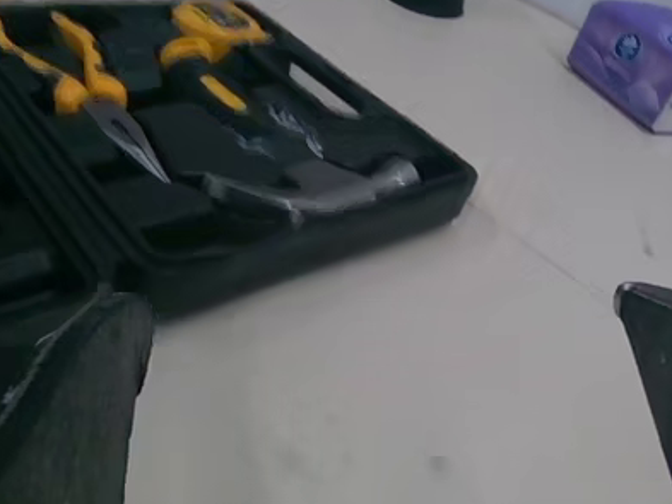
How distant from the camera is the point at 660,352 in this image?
0.090 metres

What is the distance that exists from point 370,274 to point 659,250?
18.9cm

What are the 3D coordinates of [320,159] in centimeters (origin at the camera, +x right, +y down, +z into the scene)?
(-0.8, -4.6, 33.5)

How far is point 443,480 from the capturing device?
0.751ft

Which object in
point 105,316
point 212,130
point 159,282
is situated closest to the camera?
point 105,316

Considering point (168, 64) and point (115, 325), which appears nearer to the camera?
point (115, 325)

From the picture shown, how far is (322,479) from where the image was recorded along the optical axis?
0.723ft

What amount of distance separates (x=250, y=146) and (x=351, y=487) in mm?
172

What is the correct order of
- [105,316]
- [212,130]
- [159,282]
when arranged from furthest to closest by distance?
1. [212,130]
2. [159,282]
3. [105,316]

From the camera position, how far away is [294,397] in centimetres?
24.5

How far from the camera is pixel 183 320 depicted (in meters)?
0.262

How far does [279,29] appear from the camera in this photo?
1.395 feet

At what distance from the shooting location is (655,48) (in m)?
0.521

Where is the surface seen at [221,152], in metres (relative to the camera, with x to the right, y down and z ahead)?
(-0.053, -0.046, 0.315)

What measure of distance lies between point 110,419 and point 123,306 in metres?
0.016

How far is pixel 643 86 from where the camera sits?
1.752ft

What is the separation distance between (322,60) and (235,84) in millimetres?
68

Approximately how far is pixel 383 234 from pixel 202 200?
88mm

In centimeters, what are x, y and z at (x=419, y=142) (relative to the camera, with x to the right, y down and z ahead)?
(4.5, -6.0, 36.9)

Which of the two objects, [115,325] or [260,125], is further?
[260,125]

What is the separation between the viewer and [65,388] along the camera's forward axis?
0.227ft

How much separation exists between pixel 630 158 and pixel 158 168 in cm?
35.1

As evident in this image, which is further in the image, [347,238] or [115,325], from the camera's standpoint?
[347,238]
